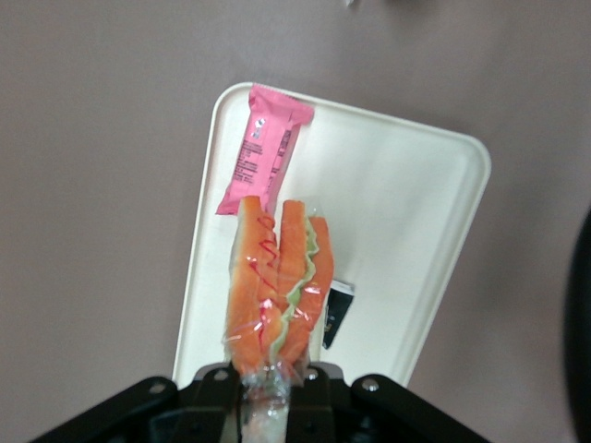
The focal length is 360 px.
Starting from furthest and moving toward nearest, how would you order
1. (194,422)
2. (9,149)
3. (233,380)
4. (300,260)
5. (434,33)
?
(9,149), (434,33), (300,260), (233,380), (194,422)

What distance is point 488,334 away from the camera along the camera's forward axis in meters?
0.404

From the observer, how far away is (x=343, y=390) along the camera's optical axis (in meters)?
0.103

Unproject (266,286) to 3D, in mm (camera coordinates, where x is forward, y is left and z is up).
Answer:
(141, 13, -26)

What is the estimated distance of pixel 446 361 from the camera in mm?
416

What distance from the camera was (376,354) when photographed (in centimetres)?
41.1

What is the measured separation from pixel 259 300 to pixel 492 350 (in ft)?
1.257

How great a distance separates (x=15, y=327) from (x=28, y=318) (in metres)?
0.021

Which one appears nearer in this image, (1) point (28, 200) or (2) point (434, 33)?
(2) point (434, 33)

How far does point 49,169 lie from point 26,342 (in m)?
0.219

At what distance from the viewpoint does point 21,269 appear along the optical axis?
390 mm

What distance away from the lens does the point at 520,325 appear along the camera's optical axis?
1.312ft

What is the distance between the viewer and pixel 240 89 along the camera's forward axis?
325 mm

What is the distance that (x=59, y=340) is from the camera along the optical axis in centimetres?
41.7

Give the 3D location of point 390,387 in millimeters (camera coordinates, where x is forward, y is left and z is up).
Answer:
(100, -26, -47)

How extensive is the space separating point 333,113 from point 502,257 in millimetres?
235

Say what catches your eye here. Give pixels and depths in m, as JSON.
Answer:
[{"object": "sandwich", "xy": [278, 286], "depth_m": 0.143}, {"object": "tray", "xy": [407, 221], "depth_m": 0.364}, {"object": "wrap", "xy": [295, 277], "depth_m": 0.148}]

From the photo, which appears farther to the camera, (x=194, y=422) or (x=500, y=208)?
(x=500, y=208)
